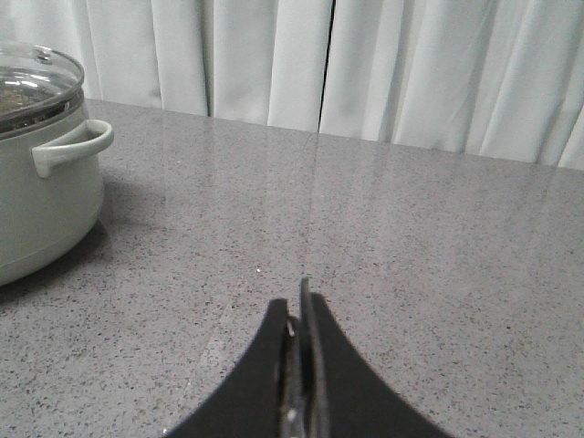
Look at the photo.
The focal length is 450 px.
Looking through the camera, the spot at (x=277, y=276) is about 16.6 inches away.
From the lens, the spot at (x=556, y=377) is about 13.5 inches away.
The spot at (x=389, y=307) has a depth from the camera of 15.6 inches.
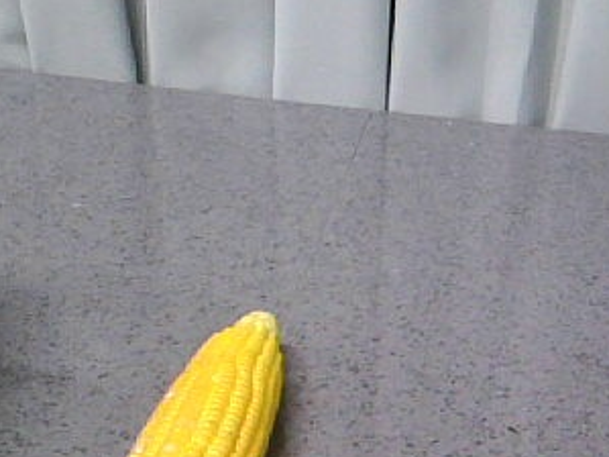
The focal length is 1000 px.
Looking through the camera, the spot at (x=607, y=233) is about 24.6 inches away.
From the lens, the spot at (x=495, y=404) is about 18.8 inches away.
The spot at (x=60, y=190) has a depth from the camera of 26.1 inches.
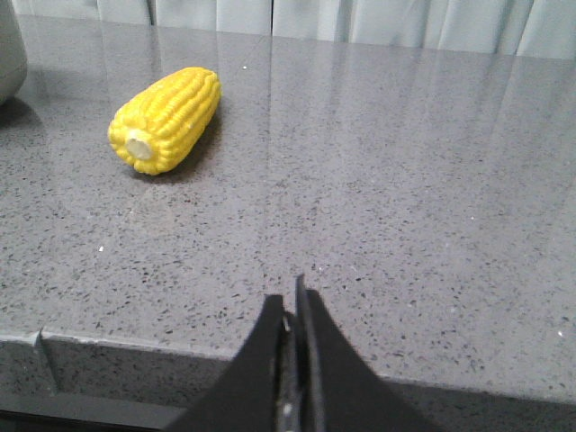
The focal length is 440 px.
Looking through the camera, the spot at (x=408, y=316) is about 8.1 inches away.
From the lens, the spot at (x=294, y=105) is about 17.5 inches away.
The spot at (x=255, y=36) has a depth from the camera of 27.9 inches.
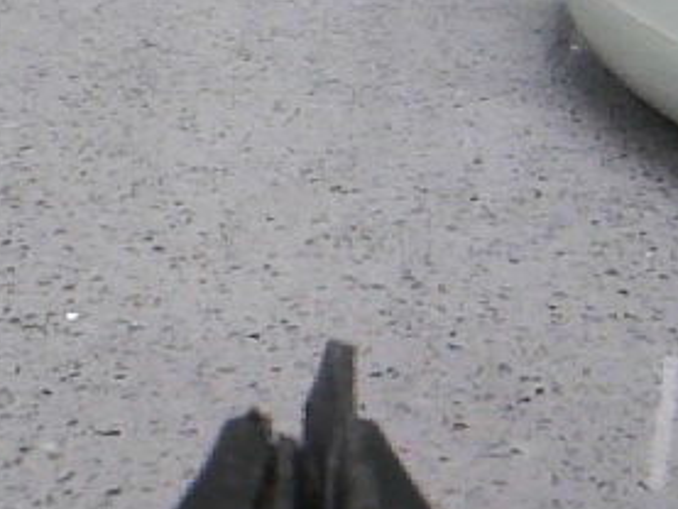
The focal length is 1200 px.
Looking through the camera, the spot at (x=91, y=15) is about 14.6 inches away.
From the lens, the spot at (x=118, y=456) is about 8.1 inches away.
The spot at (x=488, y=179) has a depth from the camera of 11.8 inches.
